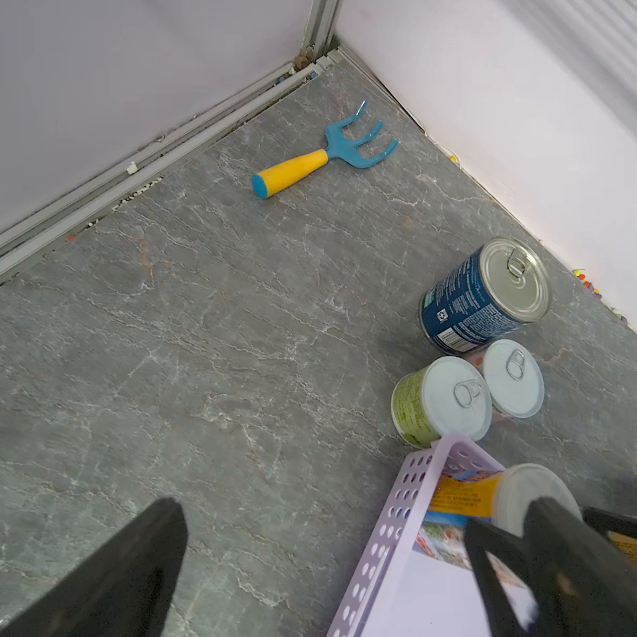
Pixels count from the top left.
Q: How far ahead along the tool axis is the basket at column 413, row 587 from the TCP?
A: Approximately 11.7 centimeters.
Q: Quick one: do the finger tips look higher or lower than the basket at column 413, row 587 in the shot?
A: The finger tips are higher in the shot.
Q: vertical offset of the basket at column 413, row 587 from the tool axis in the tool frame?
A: The up/down move of the end effector in its own frame that lines it up with the basket at column 413, row 587 is 25.5 centimeters down.
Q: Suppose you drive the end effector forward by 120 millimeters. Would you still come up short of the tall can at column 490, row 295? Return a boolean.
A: True
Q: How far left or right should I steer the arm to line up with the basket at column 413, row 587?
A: 5.7 centimeters to the right to line up with the basket at column 413, row 587.
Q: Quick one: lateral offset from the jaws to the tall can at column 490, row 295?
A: Should be 12.9 centimeters to the right.
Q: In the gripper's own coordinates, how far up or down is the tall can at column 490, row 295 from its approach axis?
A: The up/down move of the end effector in its own frame that lines it up with the tall can at column 490, row 295 is 4.4 centimeters down.
